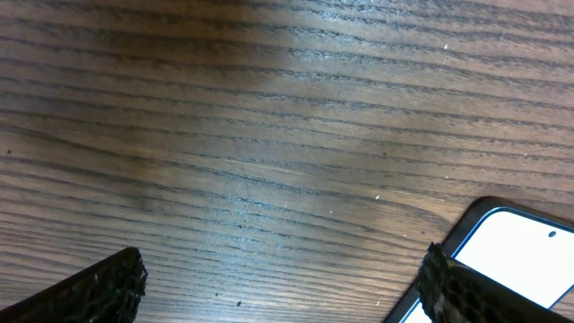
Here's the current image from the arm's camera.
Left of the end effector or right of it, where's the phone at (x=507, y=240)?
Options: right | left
right
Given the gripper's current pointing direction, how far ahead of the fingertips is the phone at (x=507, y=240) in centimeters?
2.7 centimeters.
